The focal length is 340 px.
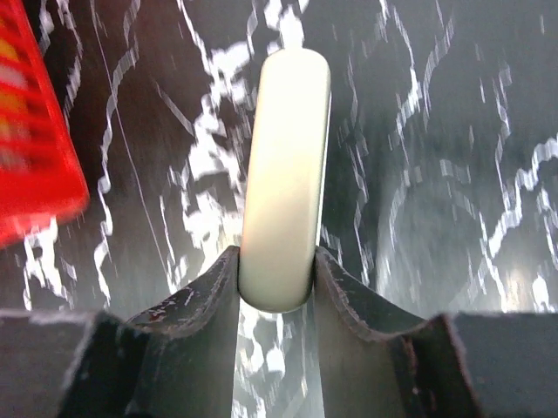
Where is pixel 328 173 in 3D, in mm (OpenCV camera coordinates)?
(23, -19, 169)

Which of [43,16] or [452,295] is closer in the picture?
[452,295]

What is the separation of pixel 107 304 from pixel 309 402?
0.124 metres

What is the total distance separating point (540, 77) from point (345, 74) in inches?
3.41

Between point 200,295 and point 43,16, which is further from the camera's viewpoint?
point 43,16

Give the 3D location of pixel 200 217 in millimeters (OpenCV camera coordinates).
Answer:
(-43, 2, 181)

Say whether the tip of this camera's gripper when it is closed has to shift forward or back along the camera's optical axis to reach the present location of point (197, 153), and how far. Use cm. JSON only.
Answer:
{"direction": "forward", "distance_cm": 3.1}

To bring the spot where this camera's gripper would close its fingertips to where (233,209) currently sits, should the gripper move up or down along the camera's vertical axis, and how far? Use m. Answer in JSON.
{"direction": "up", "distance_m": 0.021}

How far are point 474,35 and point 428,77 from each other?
0.027 m

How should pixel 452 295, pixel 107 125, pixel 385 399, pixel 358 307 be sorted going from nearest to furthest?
pixel 385 399 → pixel 358 307 → pixel 452 295 → pixel 107 125

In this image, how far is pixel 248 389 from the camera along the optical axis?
18.1cm

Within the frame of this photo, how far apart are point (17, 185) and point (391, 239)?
16.3cm

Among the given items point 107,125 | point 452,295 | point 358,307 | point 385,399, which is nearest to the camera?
point 385,399

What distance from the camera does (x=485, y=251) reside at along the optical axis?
15.9 cm

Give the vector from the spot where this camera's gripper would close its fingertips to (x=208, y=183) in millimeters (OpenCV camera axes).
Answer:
(-37, -35, 30)

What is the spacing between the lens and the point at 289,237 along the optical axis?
127 millimetres

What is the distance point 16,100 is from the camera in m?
0.150

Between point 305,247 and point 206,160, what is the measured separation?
0.082 m

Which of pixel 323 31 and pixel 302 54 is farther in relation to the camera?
pixel 323 31

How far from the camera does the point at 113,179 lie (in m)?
0.188

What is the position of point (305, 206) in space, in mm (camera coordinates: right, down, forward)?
(9, -2, 127)

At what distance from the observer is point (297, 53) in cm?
13.0

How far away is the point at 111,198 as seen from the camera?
0.189 meters

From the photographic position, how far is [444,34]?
0.157 meters

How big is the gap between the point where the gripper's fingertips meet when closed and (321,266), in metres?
0.033

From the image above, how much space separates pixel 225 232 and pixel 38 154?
0.092 meters

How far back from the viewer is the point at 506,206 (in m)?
0.156
